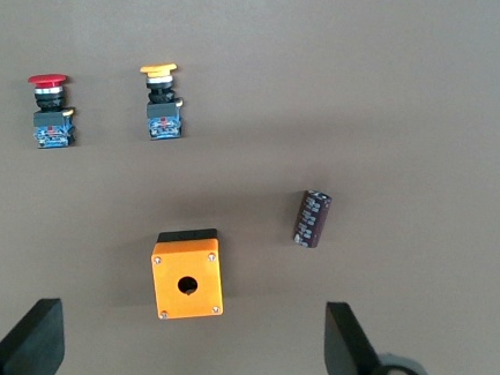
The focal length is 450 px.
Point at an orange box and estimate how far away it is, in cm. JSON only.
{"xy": [185, 259], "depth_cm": 48.1}
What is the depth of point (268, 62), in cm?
49.5
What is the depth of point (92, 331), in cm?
56.5
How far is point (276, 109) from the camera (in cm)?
50.7
